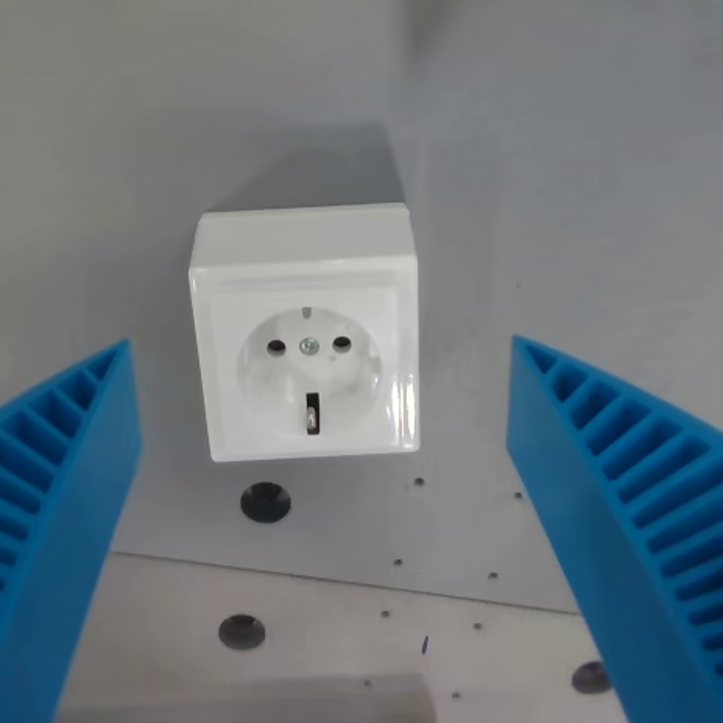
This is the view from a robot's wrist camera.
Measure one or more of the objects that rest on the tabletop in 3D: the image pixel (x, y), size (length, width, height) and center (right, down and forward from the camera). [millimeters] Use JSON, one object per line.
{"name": "white power socket", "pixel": [306, 320], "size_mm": [62, 60, 47], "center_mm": [-16, -11, 279]}

